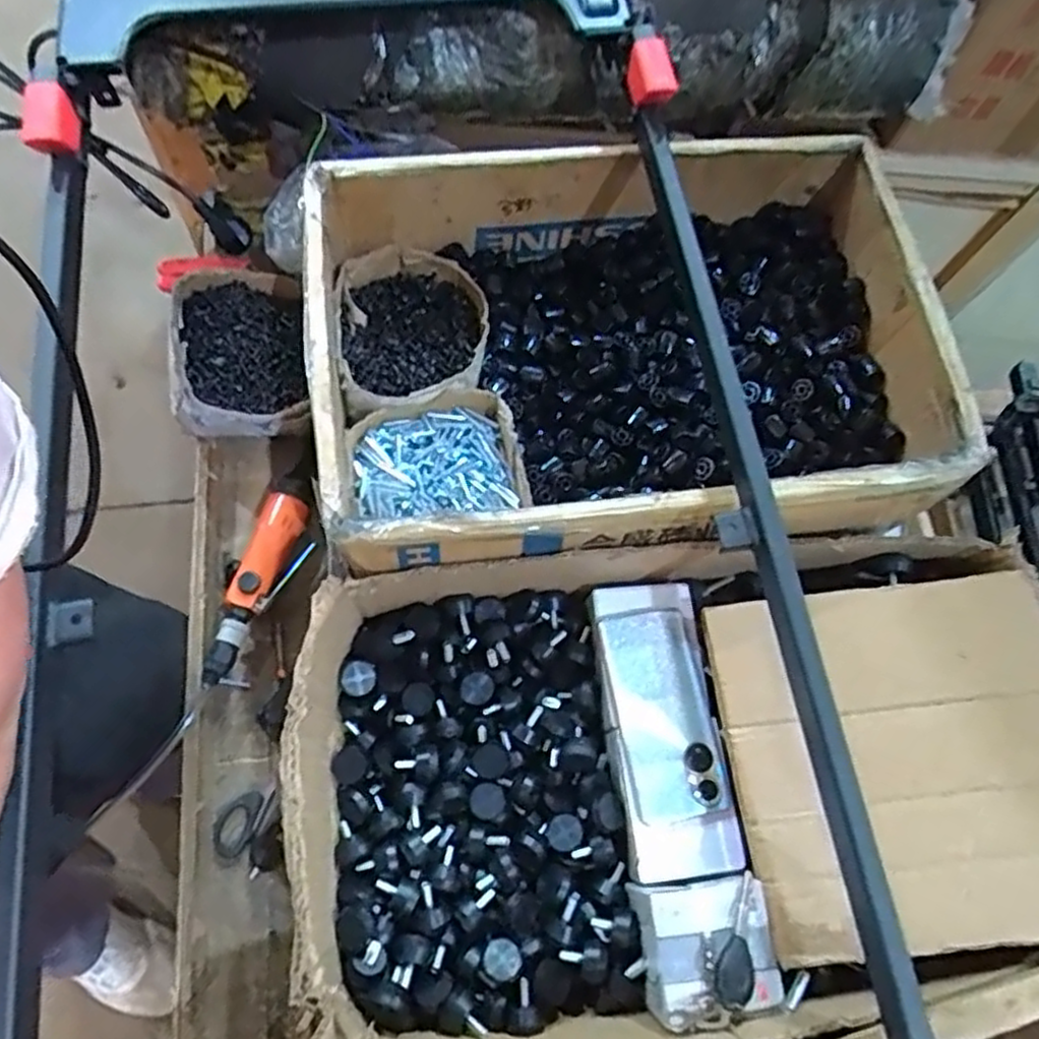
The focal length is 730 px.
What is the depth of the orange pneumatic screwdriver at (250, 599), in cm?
69.8
